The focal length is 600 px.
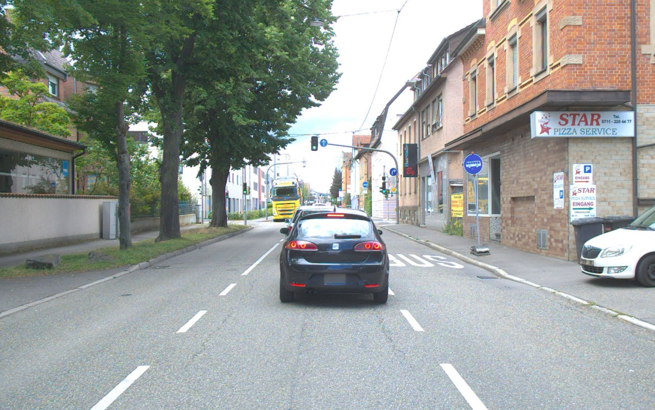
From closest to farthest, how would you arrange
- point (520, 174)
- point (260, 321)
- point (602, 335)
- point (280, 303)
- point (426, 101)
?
point (602, 335) < point (260, 321) < point (280, 303) < point (520, 174) < point (426, 101)

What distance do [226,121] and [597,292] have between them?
24.5 m

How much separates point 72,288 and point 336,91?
2671 cm

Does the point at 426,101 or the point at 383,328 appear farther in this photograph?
the point at 426,101

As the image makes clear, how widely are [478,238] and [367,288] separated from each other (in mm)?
15843

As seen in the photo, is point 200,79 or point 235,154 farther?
point 235,154

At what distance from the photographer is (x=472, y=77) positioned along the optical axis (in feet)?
81.0

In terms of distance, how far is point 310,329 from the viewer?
753 centimetres

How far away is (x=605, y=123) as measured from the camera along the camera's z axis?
1475cm

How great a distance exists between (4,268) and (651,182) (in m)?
16.5

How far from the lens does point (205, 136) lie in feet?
122

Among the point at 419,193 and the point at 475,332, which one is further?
the point at 419,193

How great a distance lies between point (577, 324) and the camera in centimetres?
797

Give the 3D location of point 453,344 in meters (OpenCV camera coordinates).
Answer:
(1.43, 1.52, 6.78)

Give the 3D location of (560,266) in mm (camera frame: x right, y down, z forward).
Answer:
(5492, 1390, 13964)

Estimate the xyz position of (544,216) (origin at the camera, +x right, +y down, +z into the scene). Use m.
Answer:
(6.09, 0.30, 16.60)

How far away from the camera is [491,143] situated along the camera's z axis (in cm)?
2173

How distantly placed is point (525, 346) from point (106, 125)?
15884 mm

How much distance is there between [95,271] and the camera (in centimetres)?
1471

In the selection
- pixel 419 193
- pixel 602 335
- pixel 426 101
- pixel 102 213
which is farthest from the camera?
pixel 419 193

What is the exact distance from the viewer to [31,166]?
28.8 metres

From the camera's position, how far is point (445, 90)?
29520 mm

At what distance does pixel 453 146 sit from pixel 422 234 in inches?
241
